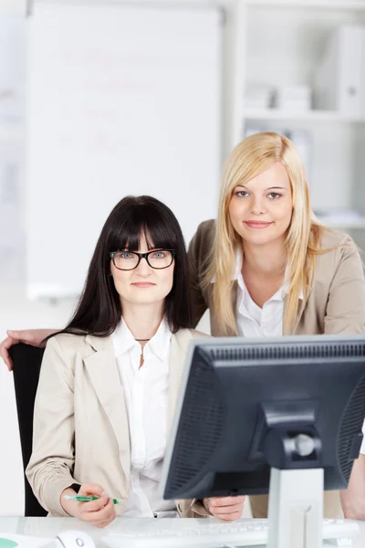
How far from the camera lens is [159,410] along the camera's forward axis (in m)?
1.57

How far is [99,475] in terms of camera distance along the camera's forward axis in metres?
1.51

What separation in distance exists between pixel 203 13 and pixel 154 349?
1827 mm

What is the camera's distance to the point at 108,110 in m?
2.93

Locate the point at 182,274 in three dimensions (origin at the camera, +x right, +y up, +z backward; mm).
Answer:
(1, -1, -1649)

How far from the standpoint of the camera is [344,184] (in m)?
3.25

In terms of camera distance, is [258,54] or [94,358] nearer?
[94,358]

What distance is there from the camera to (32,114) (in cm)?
289

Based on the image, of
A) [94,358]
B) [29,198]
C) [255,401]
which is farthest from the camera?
[29,198]

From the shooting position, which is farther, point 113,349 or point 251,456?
point 113,349

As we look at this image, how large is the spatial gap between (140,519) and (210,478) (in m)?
0.36

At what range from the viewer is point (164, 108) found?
9.75 ft

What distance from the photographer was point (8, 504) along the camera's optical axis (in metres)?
3.14

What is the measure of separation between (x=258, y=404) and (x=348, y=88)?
2.24m

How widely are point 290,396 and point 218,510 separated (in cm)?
40

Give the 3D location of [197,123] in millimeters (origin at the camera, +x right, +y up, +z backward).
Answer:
(62, 614, -2990)

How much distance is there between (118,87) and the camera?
2930mm

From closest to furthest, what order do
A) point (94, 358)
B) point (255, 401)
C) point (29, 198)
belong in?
point (255, 401)
point (94, 358)
point (29, 198)

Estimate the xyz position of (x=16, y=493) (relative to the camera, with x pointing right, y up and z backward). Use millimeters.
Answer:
(-712, -944, -3146)

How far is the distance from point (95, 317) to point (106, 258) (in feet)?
0.46

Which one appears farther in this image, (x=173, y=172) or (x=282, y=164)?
(x=173, y=172)

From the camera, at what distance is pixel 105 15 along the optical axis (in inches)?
114

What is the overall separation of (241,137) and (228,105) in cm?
21
